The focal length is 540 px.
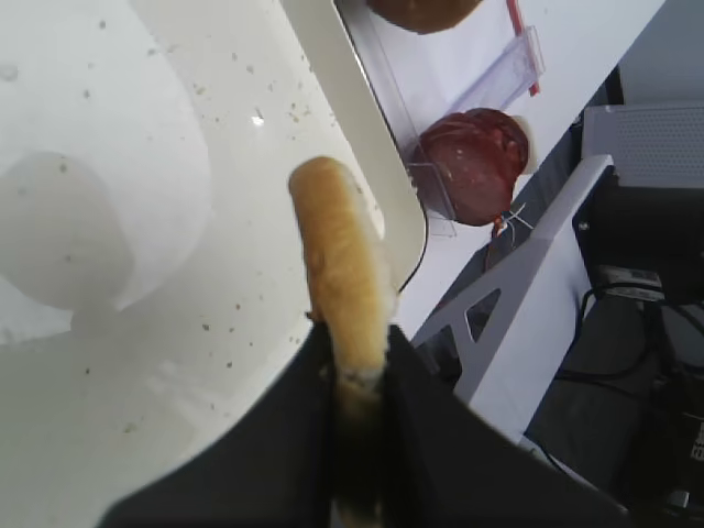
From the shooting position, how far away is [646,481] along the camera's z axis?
280.3 centimetres

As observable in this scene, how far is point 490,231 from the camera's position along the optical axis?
0.405 metres

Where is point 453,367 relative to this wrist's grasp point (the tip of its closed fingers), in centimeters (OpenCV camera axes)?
(9.7, 9.8, 40.6)

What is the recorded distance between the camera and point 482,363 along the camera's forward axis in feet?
1.644

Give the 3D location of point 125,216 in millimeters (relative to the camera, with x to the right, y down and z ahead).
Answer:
(-89, -9, 211)

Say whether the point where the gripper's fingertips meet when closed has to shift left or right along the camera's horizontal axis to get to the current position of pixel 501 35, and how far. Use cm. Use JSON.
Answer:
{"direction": "right", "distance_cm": 10.3}

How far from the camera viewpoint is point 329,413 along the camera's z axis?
0.089 m

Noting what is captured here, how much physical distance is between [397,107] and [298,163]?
58 mm

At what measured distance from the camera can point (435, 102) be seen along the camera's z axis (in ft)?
1.121

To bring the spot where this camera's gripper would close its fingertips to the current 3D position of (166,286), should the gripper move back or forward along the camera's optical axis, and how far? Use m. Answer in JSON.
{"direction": "forward", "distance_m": 0.105}

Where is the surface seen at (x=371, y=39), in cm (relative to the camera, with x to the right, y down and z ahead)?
(0.9, -9.6, 26.0)

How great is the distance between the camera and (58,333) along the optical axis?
19.9 cm

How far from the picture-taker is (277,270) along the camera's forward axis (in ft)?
0.873

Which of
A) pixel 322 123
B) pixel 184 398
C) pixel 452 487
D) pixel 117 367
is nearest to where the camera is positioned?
pixel 452 487

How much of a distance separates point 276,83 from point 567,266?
12.12 inches

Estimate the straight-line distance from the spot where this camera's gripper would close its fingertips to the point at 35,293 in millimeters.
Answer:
134

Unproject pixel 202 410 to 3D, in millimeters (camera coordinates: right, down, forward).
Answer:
(-68, 78, 245)

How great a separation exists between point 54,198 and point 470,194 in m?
0.198

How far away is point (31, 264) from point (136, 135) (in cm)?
6.0

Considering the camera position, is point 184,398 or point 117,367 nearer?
point 117,367

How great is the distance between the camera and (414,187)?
29.4cm

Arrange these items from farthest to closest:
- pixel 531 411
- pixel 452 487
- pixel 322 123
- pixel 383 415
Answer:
1. pixel 531 411
2. pixel 322 123
3. pixel 383 415
4. pixel 452 487

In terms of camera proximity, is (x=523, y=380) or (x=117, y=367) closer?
(x=117, y=367)

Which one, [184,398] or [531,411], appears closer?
[184,398]

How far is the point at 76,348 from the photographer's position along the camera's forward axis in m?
0.204

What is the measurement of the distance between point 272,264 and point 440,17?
0.140 meters

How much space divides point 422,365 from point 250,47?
0.191 m
